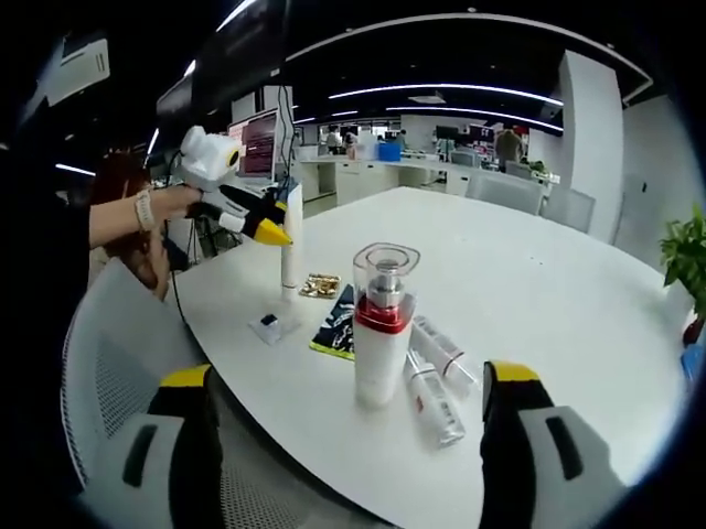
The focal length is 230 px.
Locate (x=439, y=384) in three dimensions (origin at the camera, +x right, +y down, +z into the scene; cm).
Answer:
(8.8, 12.0, 19.6)

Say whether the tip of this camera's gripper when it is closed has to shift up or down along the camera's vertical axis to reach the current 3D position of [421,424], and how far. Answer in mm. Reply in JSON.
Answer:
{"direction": "down", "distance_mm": 105}

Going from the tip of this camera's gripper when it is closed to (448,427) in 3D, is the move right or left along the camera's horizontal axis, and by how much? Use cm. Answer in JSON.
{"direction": "right", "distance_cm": 7.4}

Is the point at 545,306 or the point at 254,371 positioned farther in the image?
the point at 545,306

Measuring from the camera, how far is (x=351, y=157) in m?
2.980

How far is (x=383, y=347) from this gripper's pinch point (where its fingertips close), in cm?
3.2

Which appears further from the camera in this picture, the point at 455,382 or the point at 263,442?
the point at 455,382

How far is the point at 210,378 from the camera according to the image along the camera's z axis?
0.273ft

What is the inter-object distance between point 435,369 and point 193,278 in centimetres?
50.9

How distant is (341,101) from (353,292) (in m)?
5.779

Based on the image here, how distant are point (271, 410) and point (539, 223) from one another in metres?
1.056

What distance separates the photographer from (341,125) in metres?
4.919

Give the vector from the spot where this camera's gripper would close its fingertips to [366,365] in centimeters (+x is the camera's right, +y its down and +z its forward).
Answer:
(0.2, 2.7, 4.6)

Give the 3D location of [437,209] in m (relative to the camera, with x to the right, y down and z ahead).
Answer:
(0.321, -0.199, 0.803)

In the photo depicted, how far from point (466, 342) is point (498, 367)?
0.215m

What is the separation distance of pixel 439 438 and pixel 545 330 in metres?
0.259

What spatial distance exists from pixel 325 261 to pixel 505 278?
37.9cm

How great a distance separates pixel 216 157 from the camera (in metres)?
0.223

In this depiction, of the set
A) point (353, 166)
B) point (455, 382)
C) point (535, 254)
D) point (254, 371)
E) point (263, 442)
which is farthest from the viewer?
point (353, 166)

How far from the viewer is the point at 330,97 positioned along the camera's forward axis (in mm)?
4386

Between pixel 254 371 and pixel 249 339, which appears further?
pixel 249 339

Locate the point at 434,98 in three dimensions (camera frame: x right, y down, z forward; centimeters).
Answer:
(180.6, -358.1, 385.6)

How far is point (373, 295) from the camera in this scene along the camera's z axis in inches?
5.90

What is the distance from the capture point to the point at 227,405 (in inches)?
8.01

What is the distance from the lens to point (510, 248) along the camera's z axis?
512 mm

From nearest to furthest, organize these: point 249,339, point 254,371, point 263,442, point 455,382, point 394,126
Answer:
point 263,442
point 455,382
point 254,371
point 249,339
point 394,126

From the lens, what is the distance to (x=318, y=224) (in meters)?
0.693
